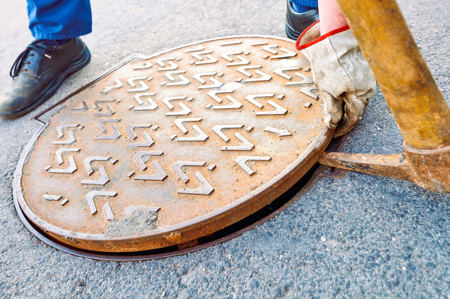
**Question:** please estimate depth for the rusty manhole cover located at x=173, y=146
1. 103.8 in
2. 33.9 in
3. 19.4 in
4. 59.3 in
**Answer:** 2.

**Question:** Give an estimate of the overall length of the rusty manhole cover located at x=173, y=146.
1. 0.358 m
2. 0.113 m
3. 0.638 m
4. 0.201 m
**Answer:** 3.

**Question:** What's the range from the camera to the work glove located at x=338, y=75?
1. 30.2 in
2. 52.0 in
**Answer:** 1.

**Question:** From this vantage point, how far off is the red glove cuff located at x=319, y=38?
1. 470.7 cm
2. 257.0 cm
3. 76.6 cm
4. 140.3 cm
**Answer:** 3.

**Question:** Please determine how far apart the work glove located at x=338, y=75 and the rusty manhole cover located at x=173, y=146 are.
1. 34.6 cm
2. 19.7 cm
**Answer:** 1.

